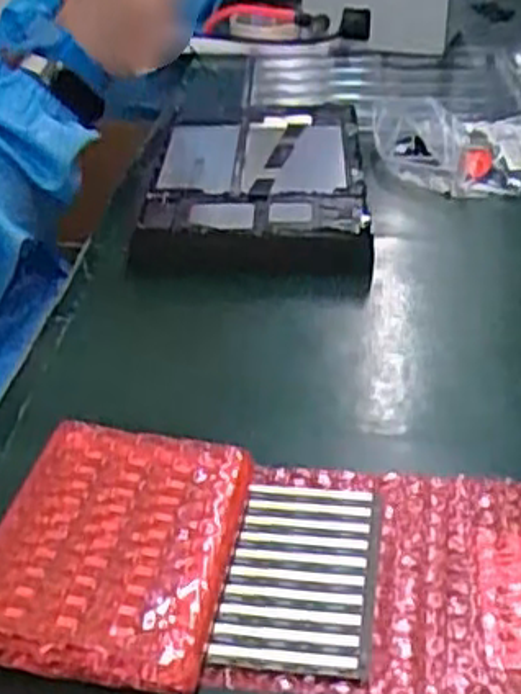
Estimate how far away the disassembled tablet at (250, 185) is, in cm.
73.8
